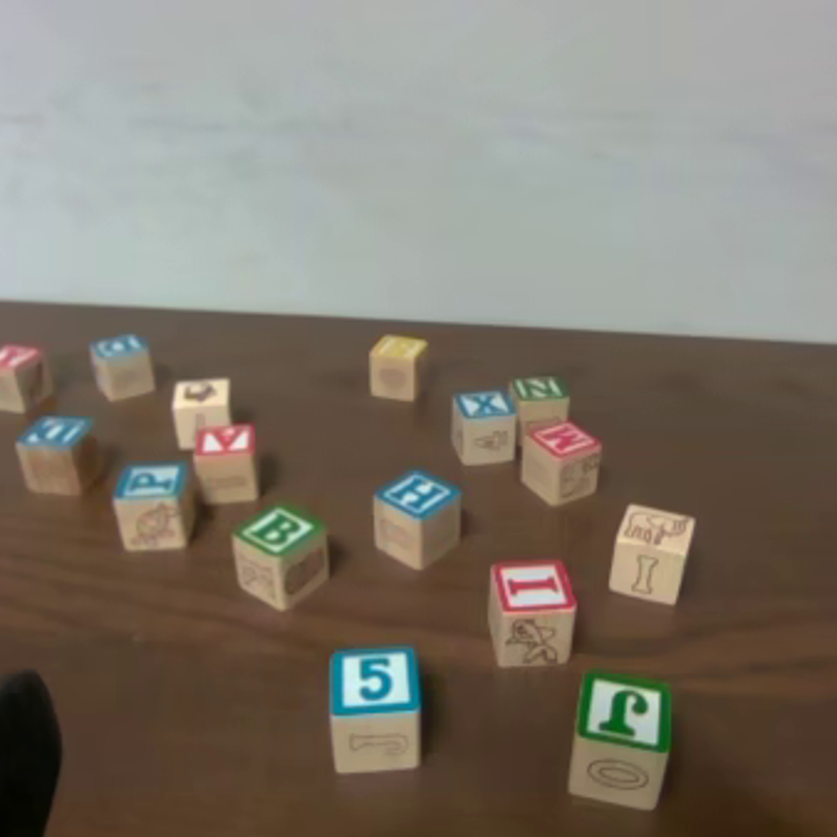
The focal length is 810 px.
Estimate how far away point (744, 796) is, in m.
0.273
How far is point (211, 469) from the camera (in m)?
0.403
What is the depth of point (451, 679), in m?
0.318
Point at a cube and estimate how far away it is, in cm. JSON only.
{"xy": [417, 503], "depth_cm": 36.5}
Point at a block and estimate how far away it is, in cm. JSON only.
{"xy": [372, 697], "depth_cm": 26.9}
